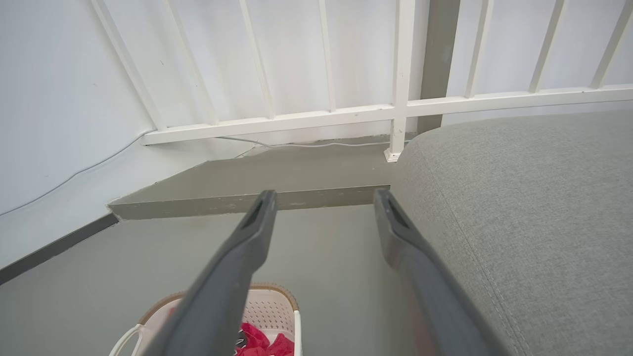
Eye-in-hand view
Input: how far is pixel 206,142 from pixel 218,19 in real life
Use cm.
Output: 44.7 centimeters
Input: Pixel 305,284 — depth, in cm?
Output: 57.7 centimeters
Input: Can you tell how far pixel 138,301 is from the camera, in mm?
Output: 595 millimeters
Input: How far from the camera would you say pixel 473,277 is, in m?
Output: 0.226 meters
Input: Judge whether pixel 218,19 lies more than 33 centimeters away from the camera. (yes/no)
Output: yes
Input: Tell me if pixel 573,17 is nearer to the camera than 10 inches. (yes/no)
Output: no
